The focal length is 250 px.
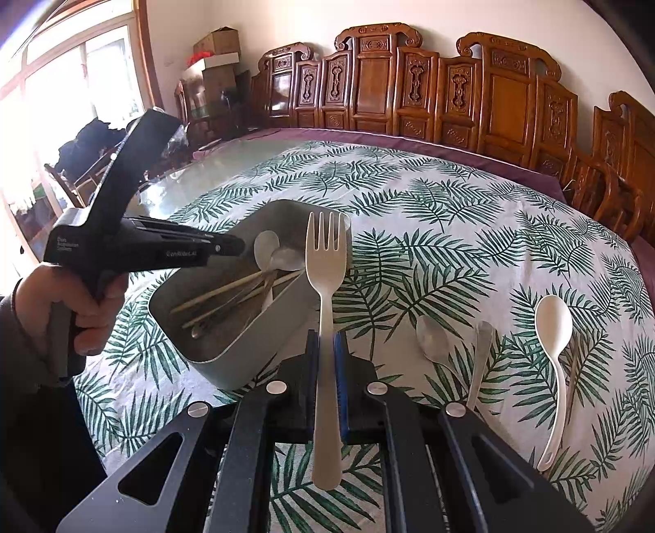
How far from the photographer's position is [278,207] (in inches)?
11.90

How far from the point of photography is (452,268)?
26.0 centimetres

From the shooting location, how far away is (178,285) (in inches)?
8.96

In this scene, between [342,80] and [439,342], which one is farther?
[342,80]

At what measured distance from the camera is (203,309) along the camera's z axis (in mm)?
245

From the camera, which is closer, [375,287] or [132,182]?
[132,182]

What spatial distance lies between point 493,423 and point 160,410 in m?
0.286

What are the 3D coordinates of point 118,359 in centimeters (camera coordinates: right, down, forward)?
(-24.4, 9.7, 21.0)

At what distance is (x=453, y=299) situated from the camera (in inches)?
9.13

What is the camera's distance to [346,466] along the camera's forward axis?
139 millimetres

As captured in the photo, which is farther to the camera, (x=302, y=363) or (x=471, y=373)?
(x=471, y=373)

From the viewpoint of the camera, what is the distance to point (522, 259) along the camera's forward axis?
25.7 cm

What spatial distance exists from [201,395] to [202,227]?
0.296 metres

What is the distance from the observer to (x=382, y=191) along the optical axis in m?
0.406

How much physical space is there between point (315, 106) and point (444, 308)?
4.996 feet

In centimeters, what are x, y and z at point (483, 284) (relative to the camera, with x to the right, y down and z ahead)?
(17.2, 0.9, 23.9)

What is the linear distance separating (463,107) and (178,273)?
1.245 metres

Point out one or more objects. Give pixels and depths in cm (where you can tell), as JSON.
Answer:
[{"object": "bright window", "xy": [61, 94]}, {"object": "cream fork", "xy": [326, 263], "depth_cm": 15.6}, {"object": "white spoon", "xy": [552, 324]}]
